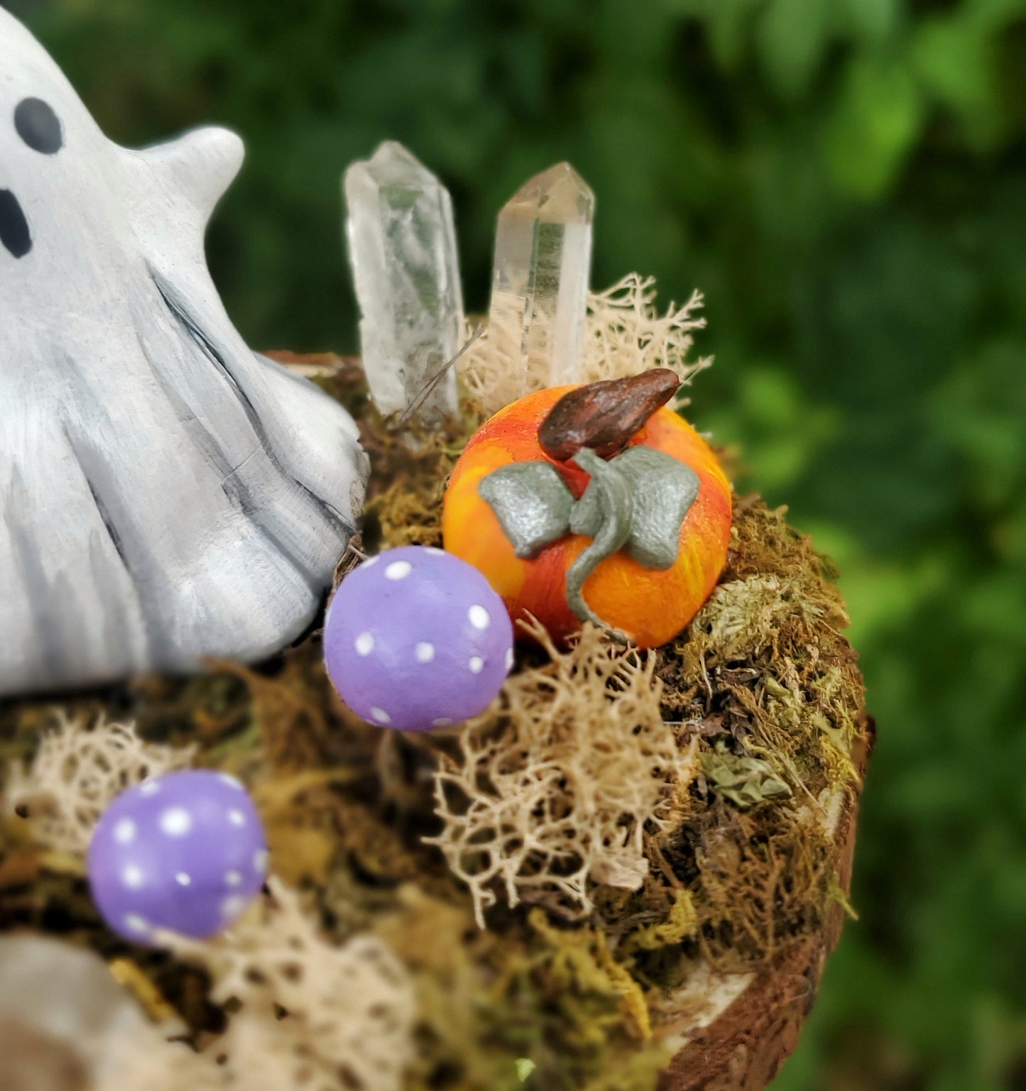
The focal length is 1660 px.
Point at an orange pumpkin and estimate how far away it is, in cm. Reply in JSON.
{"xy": [615, 574], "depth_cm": 16.8}
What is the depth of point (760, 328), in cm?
28.8
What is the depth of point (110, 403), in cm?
16.7
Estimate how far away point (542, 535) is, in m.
0.167
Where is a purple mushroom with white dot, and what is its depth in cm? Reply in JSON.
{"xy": [418, 639], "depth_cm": 15.3}
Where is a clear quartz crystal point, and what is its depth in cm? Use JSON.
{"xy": [404, 282], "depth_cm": 19.2}
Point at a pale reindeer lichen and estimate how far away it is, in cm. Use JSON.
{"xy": [563, 780], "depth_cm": 16.7}
